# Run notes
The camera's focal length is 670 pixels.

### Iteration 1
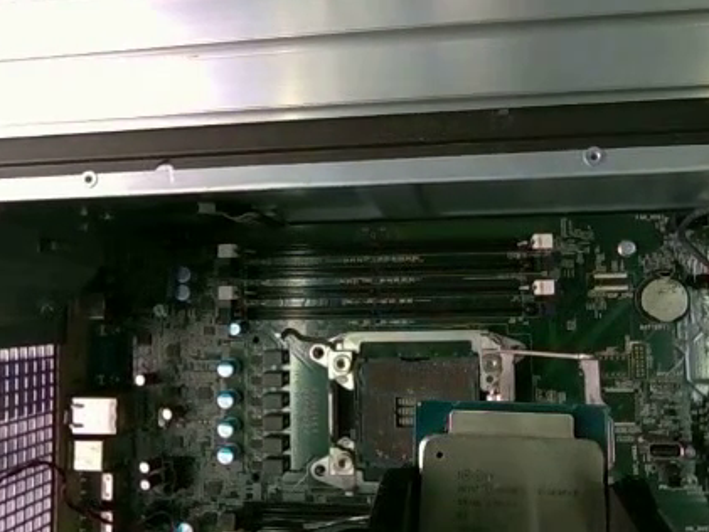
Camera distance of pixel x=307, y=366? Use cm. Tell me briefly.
Roughly 32.6 cm.

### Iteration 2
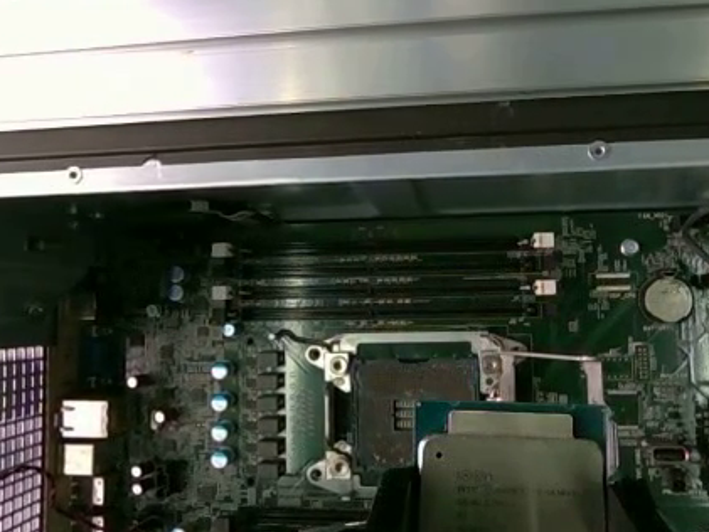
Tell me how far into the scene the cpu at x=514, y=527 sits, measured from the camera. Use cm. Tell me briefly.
Depth: 13.7 cm.

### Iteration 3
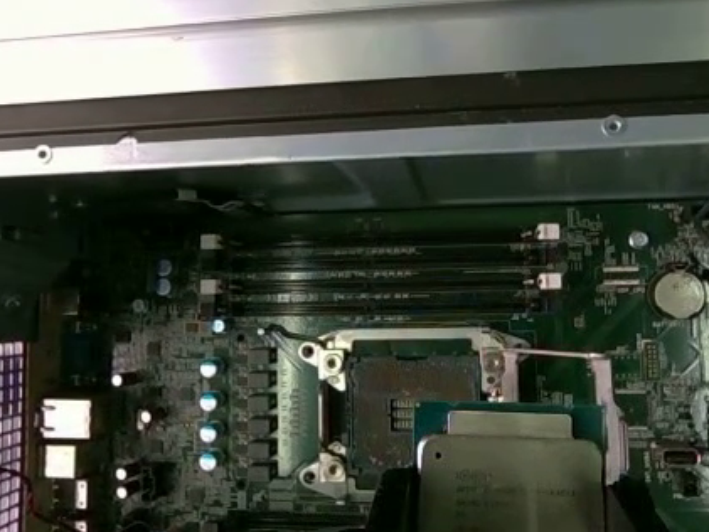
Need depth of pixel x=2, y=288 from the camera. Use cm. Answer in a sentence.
It's roughly 25.3 cm from the lens.
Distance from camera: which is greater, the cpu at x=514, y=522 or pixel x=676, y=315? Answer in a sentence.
The farther one is pixel x=676, y=315.

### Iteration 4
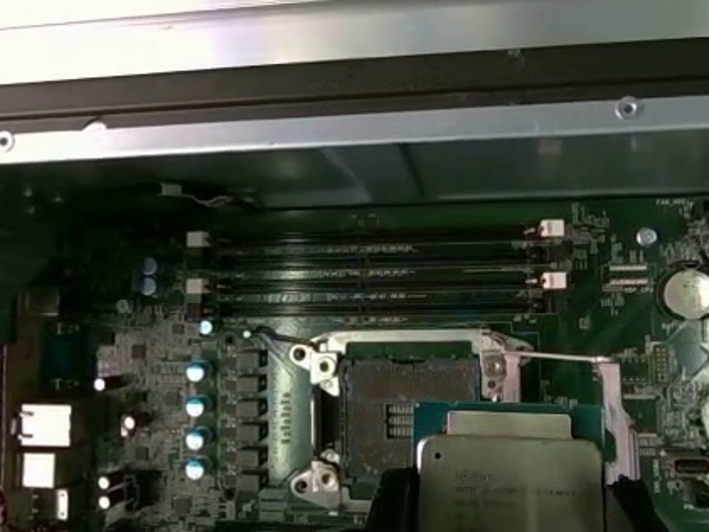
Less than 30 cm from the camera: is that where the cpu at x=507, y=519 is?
yes
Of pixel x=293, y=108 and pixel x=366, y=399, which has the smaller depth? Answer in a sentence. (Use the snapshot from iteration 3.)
It's pixel x=293, y=108.
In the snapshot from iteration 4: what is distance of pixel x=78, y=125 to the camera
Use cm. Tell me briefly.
Maybe 14.9 cm.

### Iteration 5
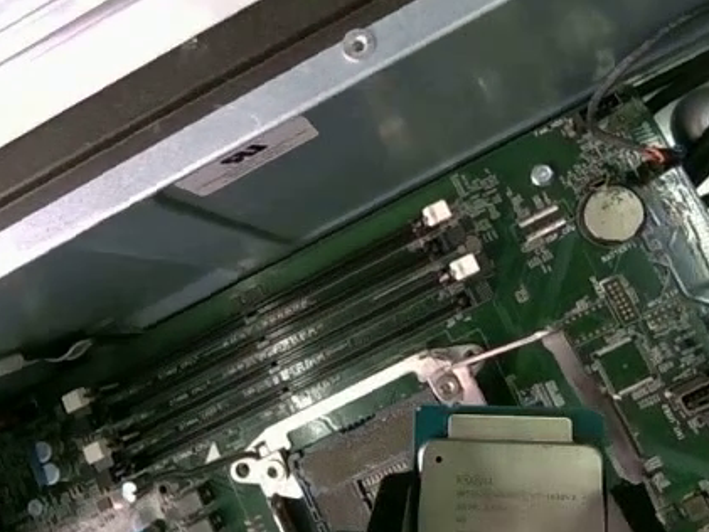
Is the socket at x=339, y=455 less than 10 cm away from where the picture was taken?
no
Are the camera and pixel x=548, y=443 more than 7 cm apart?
yes
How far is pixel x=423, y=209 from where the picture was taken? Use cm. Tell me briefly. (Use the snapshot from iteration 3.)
29.8 cm from the camera.
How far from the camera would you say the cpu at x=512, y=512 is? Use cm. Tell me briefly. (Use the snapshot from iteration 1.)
About 14.2 cm.
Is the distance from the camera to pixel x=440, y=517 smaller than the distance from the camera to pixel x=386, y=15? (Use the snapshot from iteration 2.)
yes
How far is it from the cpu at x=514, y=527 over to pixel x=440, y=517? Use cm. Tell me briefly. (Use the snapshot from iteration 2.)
Close to 1.5 cm.
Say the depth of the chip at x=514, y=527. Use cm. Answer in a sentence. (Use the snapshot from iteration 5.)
I'd estimate 14.1 cm.
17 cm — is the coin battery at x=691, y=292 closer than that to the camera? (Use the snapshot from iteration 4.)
no
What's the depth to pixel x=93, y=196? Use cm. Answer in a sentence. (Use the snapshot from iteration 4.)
That's 26.1 cm.
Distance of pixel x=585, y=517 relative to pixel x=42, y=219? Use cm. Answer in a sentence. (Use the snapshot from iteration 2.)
It's about 21.6 cm.
